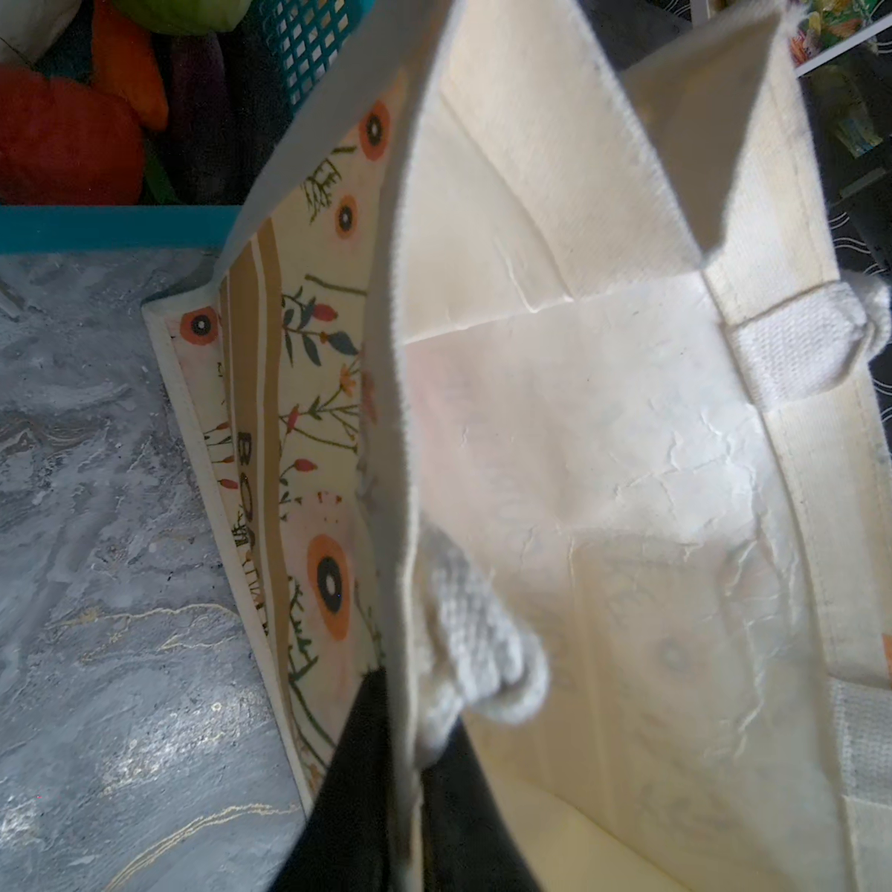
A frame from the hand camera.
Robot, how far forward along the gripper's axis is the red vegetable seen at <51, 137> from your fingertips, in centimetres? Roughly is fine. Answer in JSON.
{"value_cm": 19}
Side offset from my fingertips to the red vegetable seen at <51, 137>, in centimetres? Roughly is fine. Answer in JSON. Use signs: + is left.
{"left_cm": 16}
